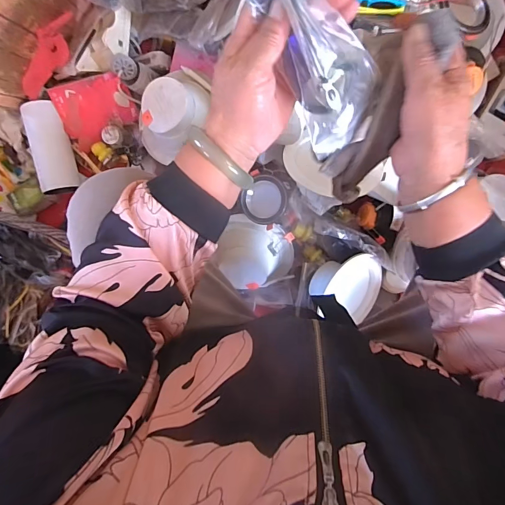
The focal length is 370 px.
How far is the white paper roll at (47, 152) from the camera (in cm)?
75.5
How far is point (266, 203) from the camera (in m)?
0.700
